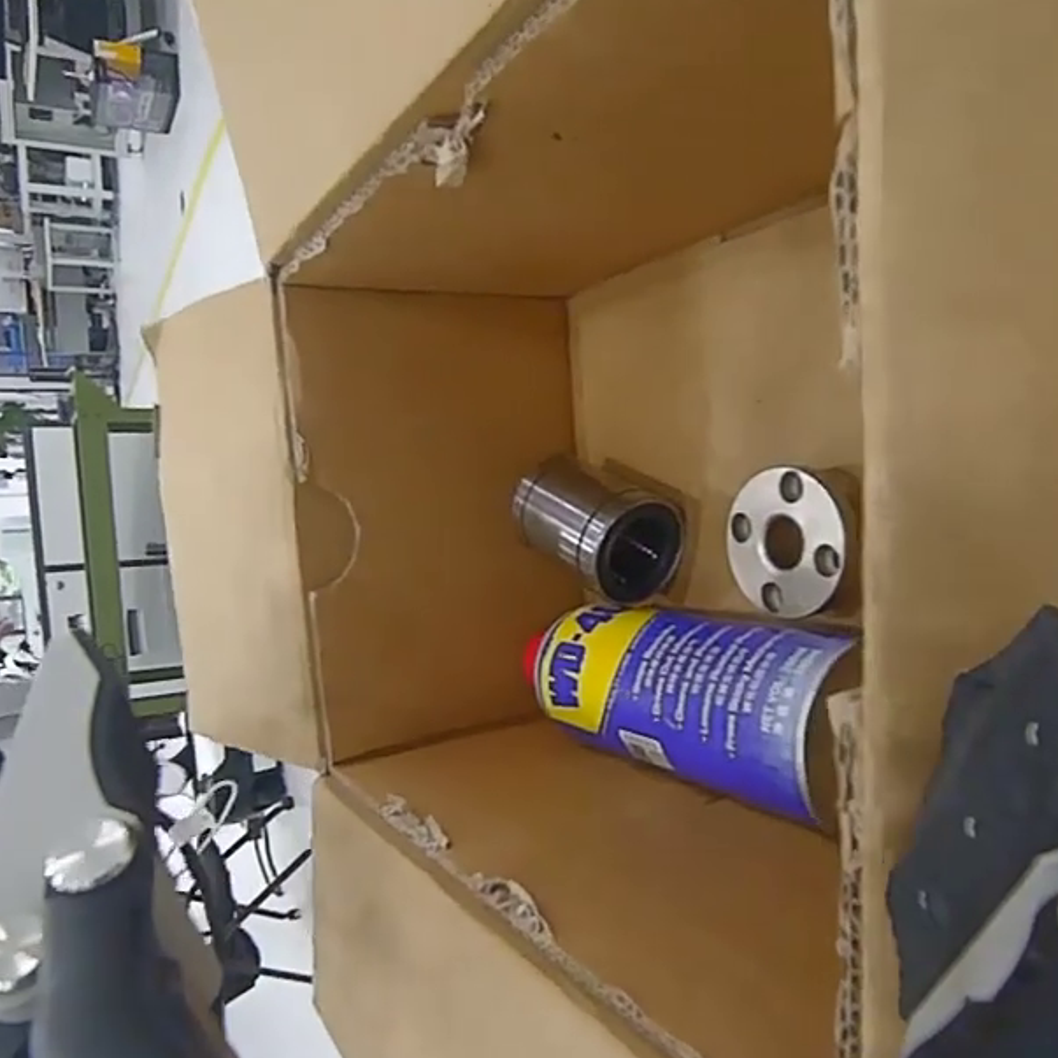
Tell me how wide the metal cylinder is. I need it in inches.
I'd say 1.6 inches.
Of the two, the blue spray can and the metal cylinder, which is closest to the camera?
Looks like the blue spray can.
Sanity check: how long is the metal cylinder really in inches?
Roughly 3.3 inches at its longest.
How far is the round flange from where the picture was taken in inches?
Approximately 12.5 inches.
